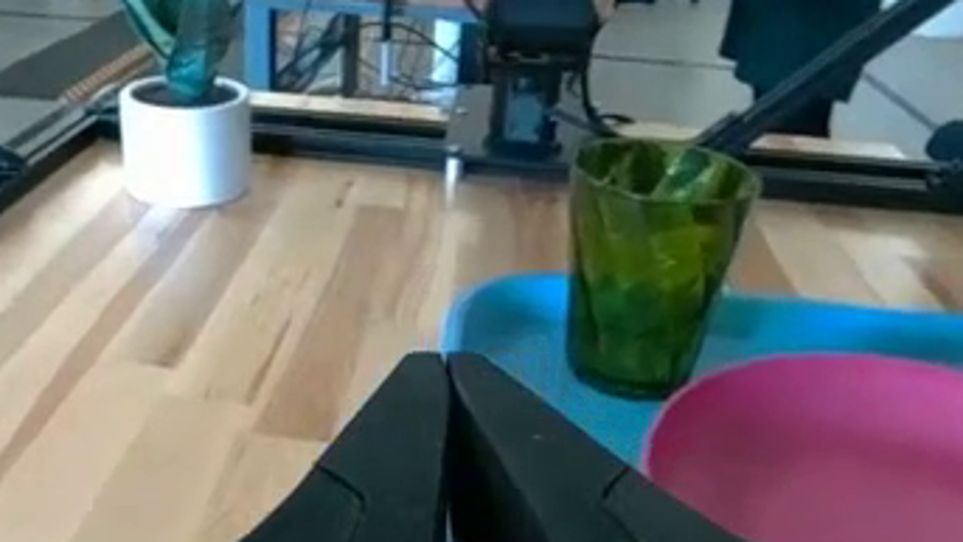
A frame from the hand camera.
Compared with the spot now at the image centre, does the dark green cup slip out of the picture earlier or later when the camera turns left? Format: JSON
=> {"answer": "earlier"}
If the photo were rotated a quarter turn counterclockwise, would the dark green cup end up nearer the top or bottom? Format: JSON
=> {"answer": "top"}
